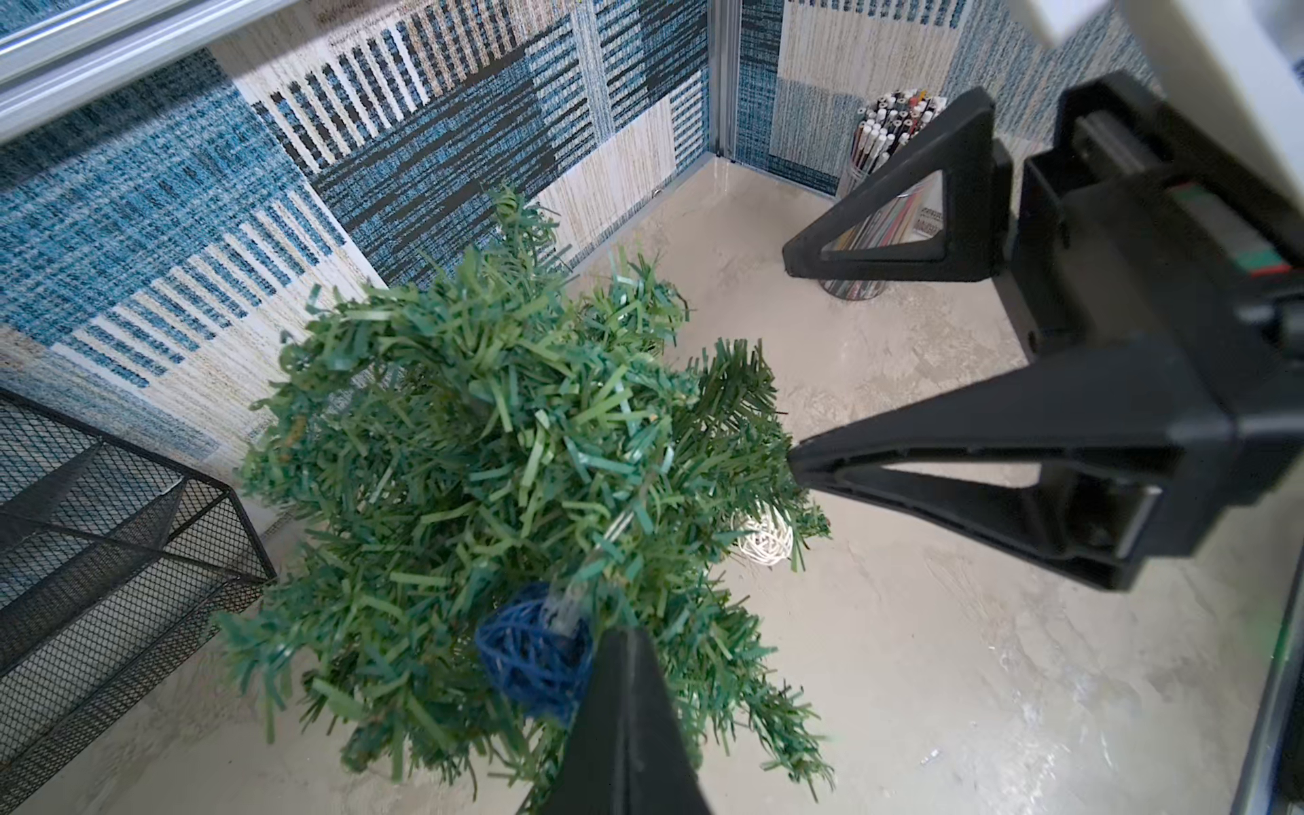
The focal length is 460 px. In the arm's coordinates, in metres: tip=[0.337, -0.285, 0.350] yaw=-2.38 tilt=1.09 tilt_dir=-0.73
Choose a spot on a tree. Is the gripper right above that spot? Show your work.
Tree: at (491, 445)
Where the gripper would land: (698, 717)
Gap right in the picture ~ -0.039 m
Gap up in the picture ~ 0.049 m
Picture right, in the arm's axes = (cos(yaw), sin(yaw)) = (cos(-2.38), sin(-2.38)) = (-0.724, -0.690)
Picture up, in the arm's axes = (-sin(yaw), cos(yaw)) = (0.690, -0.724)
Move = gap right * picture right + gap up * picture up = -0.039 * (-0.724, -0.690) + 0.049 * (0.690, -0.724) = (0.062, -0.009) m
Goal = tip + move = (0.337, -0.285) + (0.062, -0.009) = (0.399, -0.294) m
Length of the move = sqrt(0.062**2 + (-0.009)**2) = 0.063 m
Lined up (within 0.02 m)? 0.063 >= 0.02, so no
